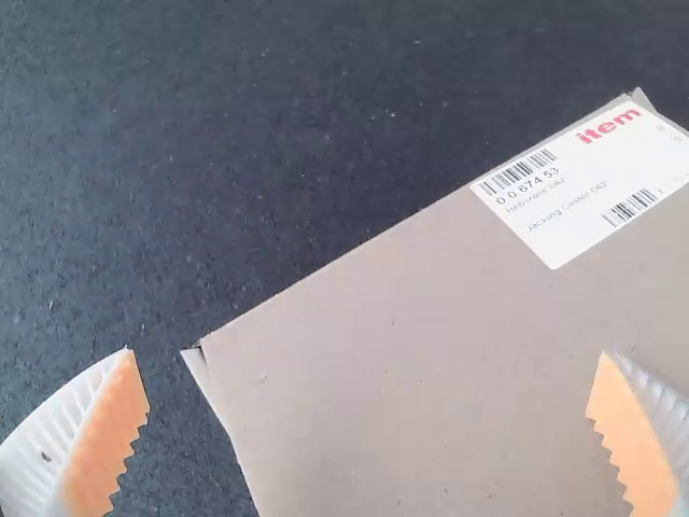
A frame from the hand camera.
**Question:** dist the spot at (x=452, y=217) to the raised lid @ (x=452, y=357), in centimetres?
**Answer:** 4.3

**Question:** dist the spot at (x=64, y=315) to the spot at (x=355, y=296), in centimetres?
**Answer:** 17.4

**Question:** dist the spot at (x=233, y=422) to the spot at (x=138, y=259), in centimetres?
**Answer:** 13.3

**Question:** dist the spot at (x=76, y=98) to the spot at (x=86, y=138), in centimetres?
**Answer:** 2.9

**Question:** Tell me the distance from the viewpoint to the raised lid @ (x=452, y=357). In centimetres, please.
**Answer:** 15.8

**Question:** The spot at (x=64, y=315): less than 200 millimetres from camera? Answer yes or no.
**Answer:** No.

